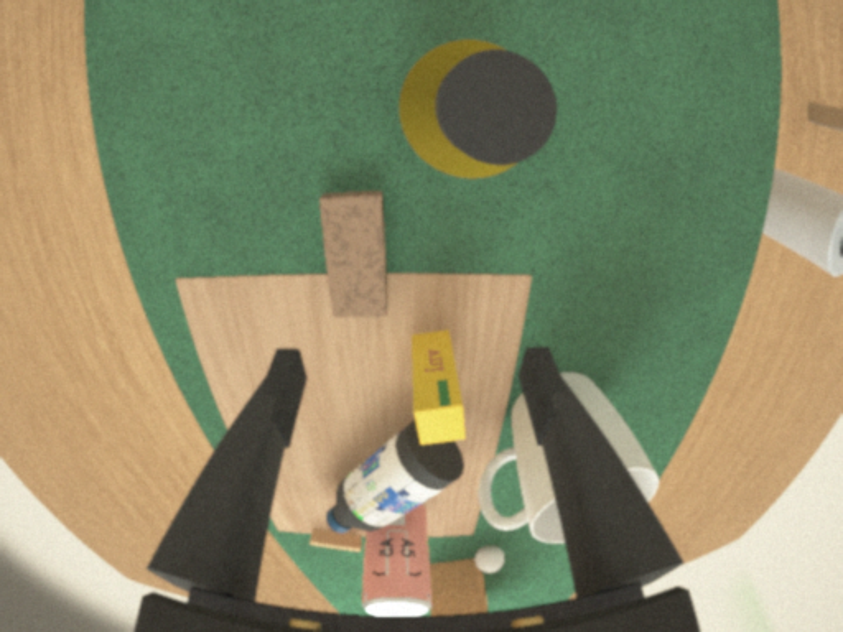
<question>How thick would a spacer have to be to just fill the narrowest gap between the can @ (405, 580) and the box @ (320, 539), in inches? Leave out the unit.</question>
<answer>2.0</answer>
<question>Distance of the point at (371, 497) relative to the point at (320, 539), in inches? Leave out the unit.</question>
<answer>7.5</answer>
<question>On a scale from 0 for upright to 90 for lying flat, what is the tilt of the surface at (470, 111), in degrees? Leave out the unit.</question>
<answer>90</answer>
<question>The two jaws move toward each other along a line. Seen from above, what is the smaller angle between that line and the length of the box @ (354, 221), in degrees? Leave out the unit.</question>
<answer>89</answer>
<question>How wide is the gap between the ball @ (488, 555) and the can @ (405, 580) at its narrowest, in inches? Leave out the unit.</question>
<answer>4.8</answer>
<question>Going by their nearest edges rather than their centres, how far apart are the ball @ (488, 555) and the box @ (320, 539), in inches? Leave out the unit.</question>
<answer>6.2</answer>
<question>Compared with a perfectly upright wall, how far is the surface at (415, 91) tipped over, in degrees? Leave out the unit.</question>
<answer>26</answer>
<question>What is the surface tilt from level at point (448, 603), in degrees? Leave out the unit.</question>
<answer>90</answer>
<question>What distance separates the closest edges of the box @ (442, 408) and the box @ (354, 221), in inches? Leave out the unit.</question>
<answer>1.1</answer>
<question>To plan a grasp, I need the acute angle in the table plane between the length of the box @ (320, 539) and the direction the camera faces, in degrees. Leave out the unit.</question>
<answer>73</answer>
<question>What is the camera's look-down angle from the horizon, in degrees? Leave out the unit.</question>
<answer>59</answer>
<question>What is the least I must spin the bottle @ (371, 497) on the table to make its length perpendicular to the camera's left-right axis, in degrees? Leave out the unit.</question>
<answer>43</answer>
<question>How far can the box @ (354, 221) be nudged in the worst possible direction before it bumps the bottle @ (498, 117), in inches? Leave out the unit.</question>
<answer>1.4</answer>
